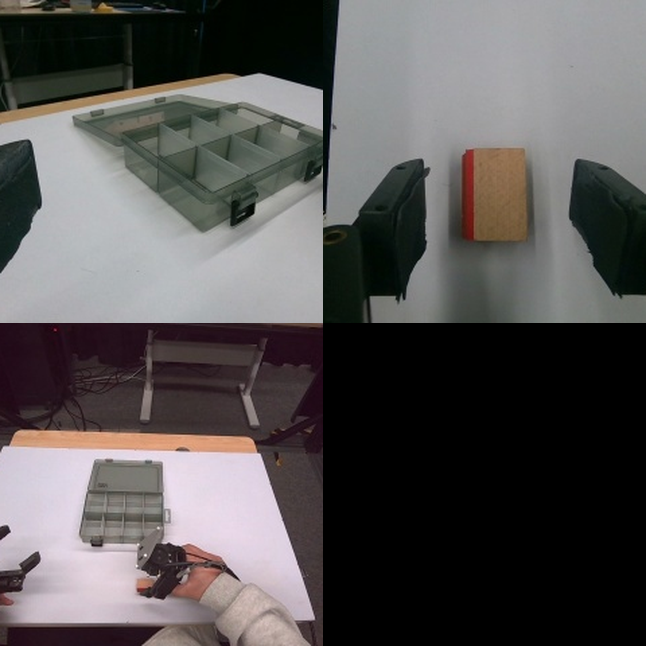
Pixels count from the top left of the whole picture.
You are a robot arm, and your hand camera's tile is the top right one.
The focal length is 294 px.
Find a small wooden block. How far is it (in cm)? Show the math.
Position in the image: (495, 195)
Edge pixels: (495, 148), (495, 240)
Size in pixels = 240 − 148 = 92 px
Real size ≈ 3.5 cm
Depth = focal length × real size / size in pixels = 294 × 3.5 / 92 = 11.2 cm
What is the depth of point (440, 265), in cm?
12.5
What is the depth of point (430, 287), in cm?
12.3
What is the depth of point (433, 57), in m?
0.140
